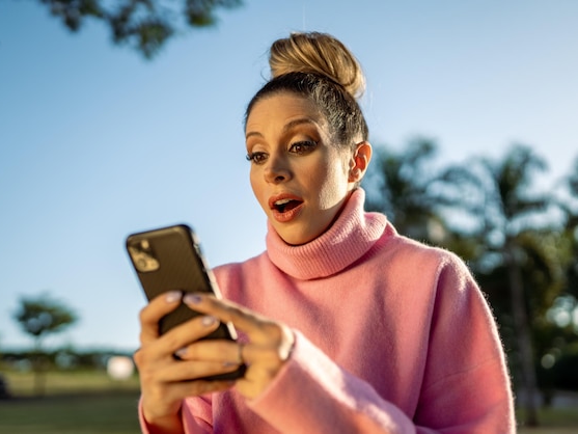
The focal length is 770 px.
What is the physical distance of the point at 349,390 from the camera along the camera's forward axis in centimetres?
131

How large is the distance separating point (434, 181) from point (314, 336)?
25.2 m

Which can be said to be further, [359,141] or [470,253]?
[470,253]

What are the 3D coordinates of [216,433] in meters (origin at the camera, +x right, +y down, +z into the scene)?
(-0.16, 0.49, 1.73)

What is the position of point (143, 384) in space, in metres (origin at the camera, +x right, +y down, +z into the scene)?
(-0.26, 0.31, 1.41)

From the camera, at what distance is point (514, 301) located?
101 ft

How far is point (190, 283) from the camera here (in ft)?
4.36

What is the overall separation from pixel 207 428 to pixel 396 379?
1.48ft

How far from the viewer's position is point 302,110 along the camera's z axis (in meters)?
1.72

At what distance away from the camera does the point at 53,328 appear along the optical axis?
145 feet

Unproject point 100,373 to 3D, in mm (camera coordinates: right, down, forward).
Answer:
(-11692, 9668, 47715)

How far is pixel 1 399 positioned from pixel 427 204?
2412 centimetres

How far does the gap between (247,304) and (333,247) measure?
1.00 ft

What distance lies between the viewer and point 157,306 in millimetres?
1304

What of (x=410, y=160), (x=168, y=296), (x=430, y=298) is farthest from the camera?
(x=410, y=160)

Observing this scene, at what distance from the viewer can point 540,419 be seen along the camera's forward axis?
33.6m

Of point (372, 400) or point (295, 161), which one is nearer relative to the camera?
point (372, 400)

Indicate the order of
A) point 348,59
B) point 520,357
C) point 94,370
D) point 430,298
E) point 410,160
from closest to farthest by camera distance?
point 430,298 → point 348,59 → point 410,160 → point 520,357 → point 94,370

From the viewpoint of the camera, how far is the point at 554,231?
28.7m

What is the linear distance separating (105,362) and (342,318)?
154 feet

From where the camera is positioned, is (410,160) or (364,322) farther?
(410,160)

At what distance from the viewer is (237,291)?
1.91 meters

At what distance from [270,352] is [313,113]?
69cm
